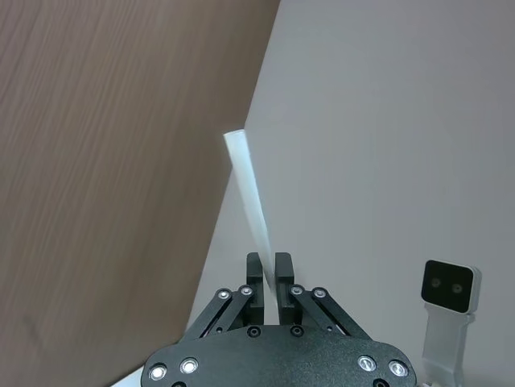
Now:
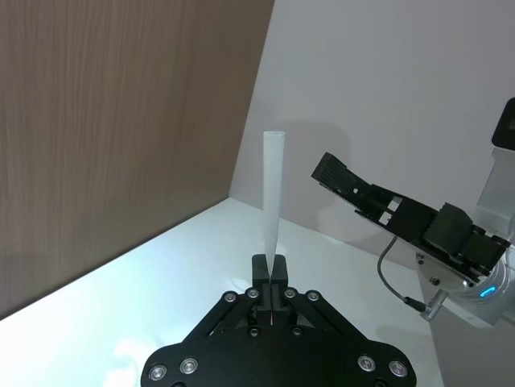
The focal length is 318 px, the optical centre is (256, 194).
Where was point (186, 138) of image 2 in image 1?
[145, 281]
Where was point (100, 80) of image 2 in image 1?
[69, 232]
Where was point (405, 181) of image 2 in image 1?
[361, 321]
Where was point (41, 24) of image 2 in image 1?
[26, 189]
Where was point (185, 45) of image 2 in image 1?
[154, 198]
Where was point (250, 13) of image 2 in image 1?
[214, 170]
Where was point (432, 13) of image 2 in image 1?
[362, 176]
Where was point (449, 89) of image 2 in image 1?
[386, 235]
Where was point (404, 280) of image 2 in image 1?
out of view
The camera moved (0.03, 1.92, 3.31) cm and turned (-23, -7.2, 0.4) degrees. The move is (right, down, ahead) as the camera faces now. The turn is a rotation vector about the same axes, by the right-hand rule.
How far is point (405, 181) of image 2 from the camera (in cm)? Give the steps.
Match in image 1: (361, 321)
Lens distortion: small
Corrected for the turn = (361, 321) rotated by (23, 7.2, -0.4) degrees = (399, 189)
Disparity in y = 189 - 181 = 8 px, too small to triangulate
Depth by eye ≈ 68.5 cm
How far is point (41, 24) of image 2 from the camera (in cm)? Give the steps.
Match in image 1: (26, 189)
Lens distortion: small
Corrected for the turn = (26, 189) rotated by (23, 7.2, -0.4) degrees = (65, 61)
Disparity in y = 61 - 24 = 37 px
Pixels from centre = 61 - 194 = -133 px
Depth = (focal length * move down - pixels from centre * move ahead) / disparity = (318 * 1.92 - (-133) * 3.31) / 37 = (610.56 - (-440.23)) / 37 = 1050.79 / 37 = 28.4 cm
